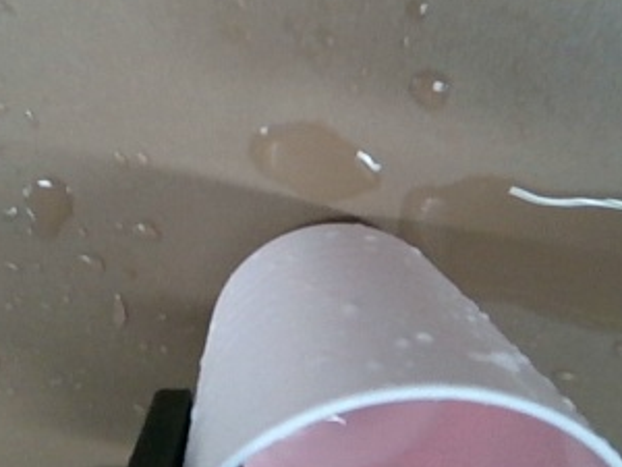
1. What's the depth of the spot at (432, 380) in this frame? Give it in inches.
around 4.6 in
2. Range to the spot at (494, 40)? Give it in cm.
around 17.9 cm
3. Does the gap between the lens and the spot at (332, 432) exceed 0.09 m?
yes
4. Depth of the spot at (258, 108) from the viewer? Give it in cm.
around 18.3 cm
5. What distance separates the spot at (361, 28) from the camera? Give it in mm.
around 177 mm
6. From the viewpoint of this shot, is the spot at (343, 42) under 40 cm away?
yes
